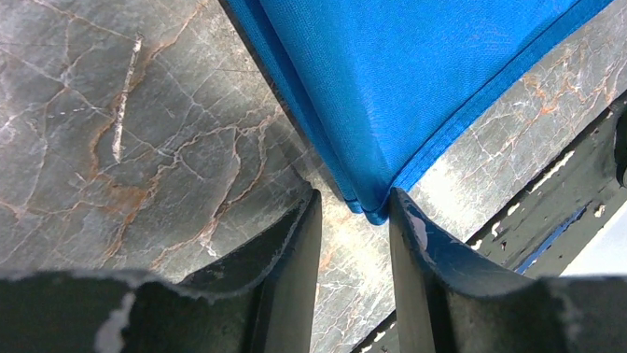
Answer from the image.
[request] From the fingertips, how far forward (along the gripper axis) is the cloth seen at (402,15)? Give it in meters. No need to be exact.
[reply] 0.05 meters.
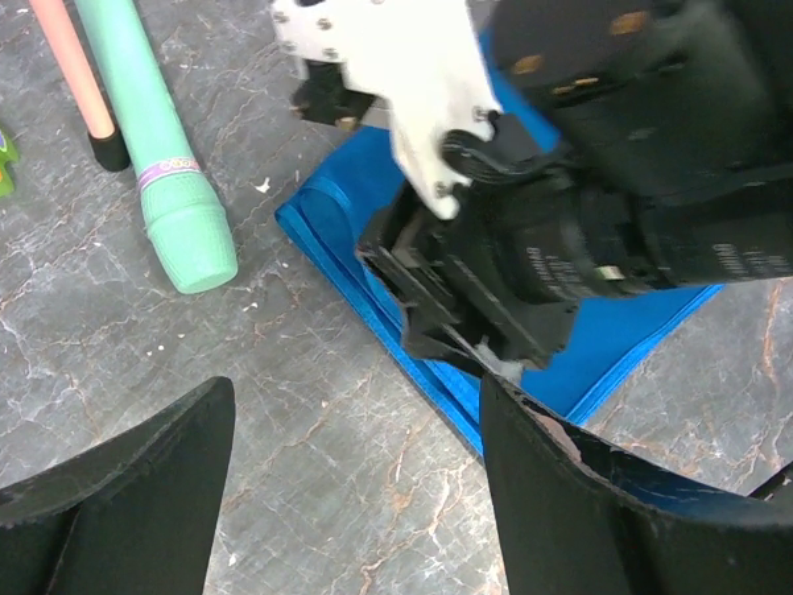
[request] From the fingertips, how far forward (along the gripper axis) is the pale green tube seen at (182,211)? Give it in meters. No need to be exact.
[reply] 0.16 meters.
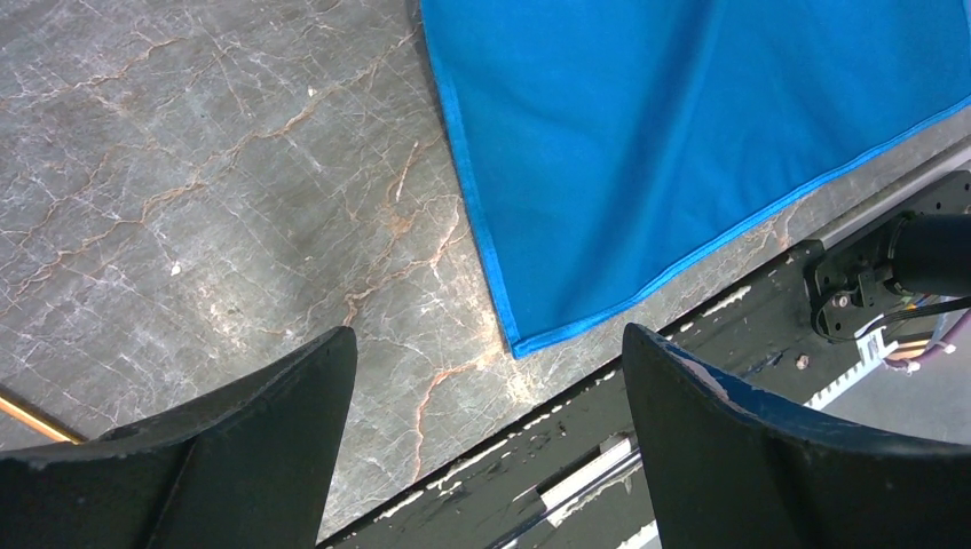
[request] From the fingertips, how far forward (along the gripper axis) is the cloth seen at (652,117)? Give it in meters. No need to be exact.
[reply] 0.19 meters.
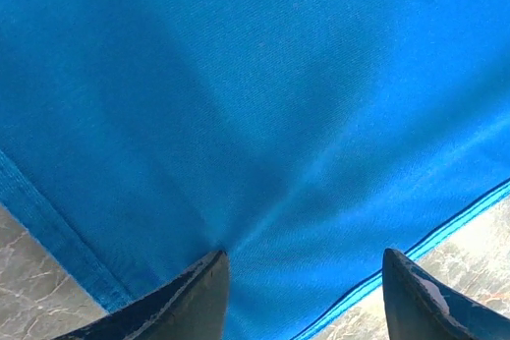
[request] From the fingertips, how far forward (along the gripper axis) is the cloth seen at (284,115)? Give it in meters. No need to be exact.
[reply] 0.03 meters.
